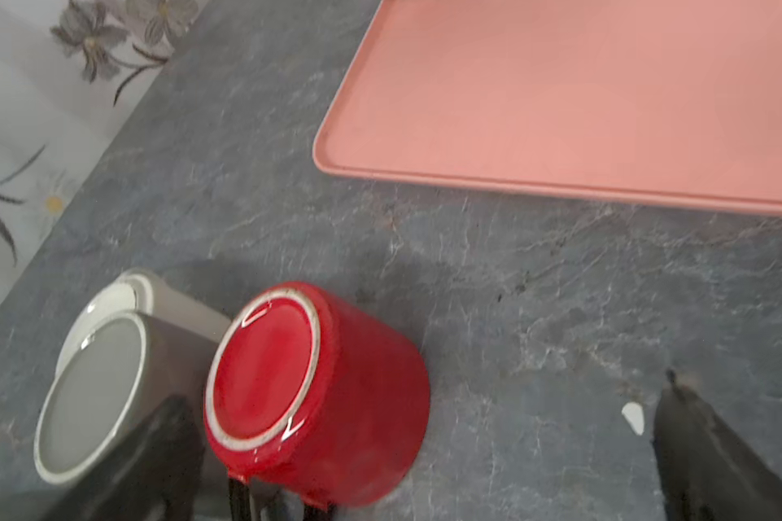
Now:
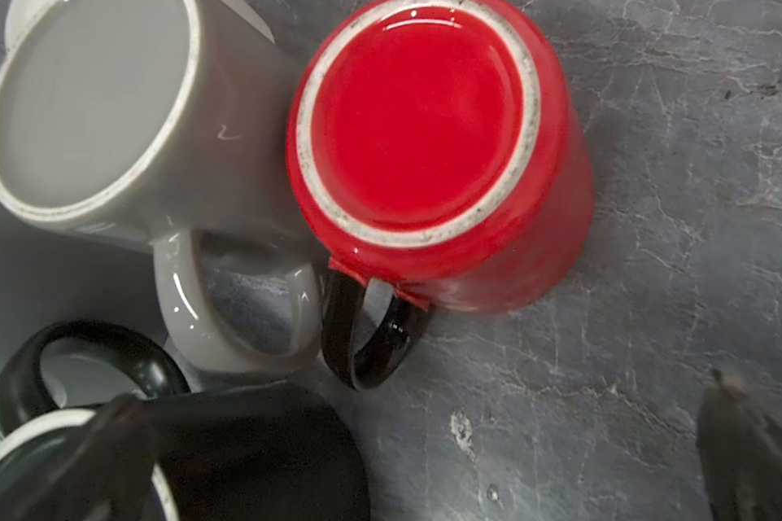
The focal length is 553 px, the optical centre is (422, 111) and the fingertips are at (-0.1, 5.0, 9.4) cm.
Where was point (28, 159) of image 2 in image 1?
[58, 448]
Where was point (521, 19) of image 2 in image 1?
[316, 292]
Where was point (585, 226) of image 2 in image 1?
[424, 416]
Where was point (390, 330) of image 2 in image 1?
out of view
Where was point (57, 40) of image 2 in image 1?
[78, 372]
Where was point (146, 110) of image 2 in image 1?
[118, 401]
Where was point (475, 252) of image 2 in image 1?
[293, 440]
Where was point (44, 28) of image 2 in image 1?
[69, 369]
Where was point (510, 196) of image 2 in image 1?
[307, 399]
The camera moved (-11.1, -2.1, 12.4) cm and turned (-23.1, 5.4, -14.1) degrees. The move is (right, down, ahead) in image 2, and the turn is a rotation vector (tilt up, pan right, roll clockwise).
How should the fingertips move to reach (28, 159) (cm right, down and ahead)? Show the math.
Match in image 1: (58, 448)
Lens distortion: small, but non-square pixels can throw off triangulation
Depth by eye ≈ 15.1 cm
Right of the camera ≈ -10.9 cm
Down from the camera ≈ 1.2 cm
From the fingertips = (right, down, depth) - fingertips = (-10.9, 1.2, 15.1) - (-0.1, 5.0, 9.4) = (-10.8, -3.8, 5.7) cm
Is that point where the fingertips would close? no
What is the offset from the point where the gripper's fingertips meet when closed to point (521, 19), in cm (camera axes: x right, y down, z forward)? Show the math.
Match in image 1: (316, 292)
Lens distortion: small
Without the rotation = (316, 292) rotated by (23.1, -5.4, 14.1) degrees = (252, 29)
Shift in x = 252 - 521 = -269 px
Pixels from centre = 252 - 422 = -170 px
Depth = (focal length × move right - pixels from centre × move ahead) / shift = (553 × (-11.1) - (-170) × 12.4) / (-269) = (-6138.3 - (-2108)) / (-269) = -4030.3 / (-269) = 15.0 cm
Right of the camera ≈ 2.7 cm
Down from the camera ≈ -2.3 cm
From the fingertips = (right, down, depth) - fingertips = (2.7, -2.3, 15.0) - (-0.1, 5.0, 9.4) = (2.8, -7.3, 5.6) cm
Is that point where the fingertips would close? no
